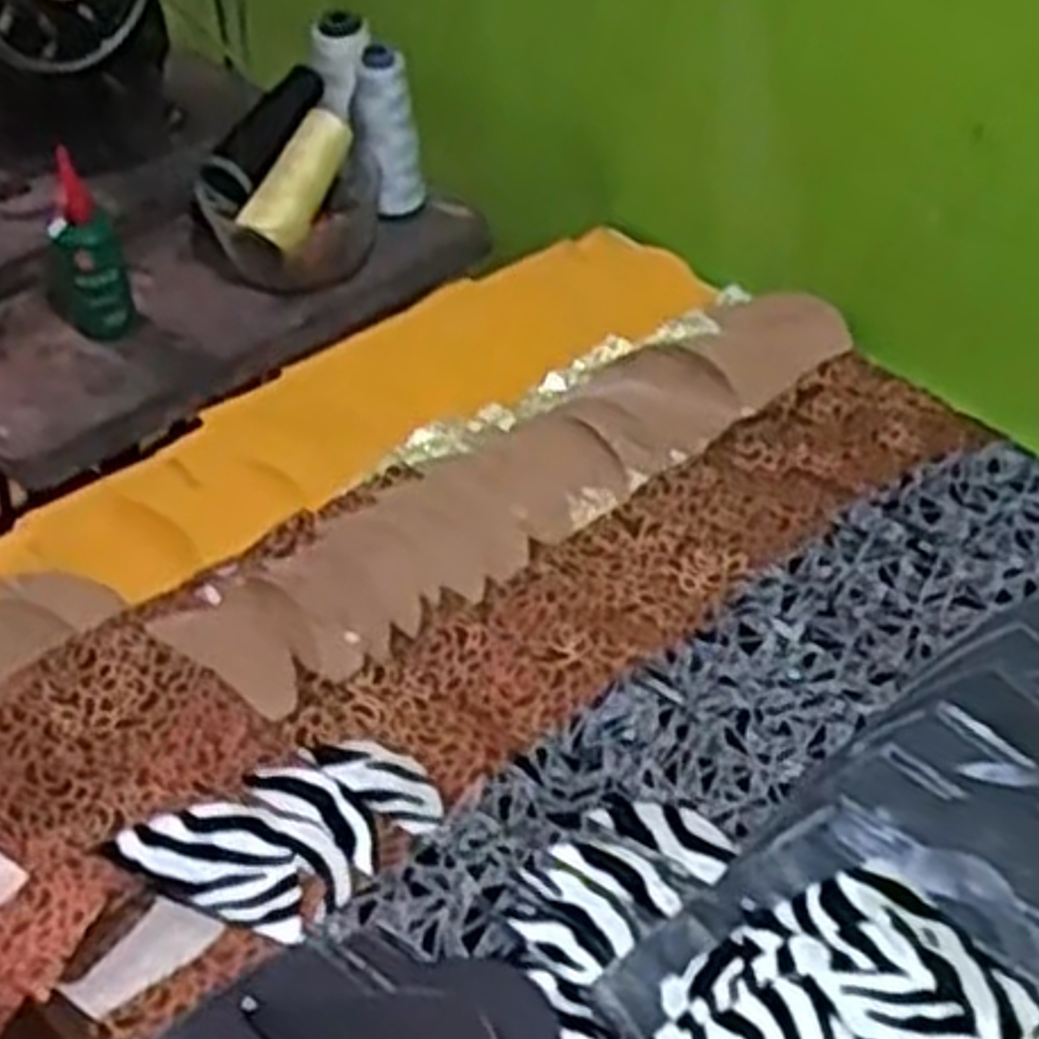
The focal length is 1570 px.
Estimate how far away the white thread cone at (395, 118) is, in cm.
110.8
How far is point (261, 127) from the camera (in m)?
1.04
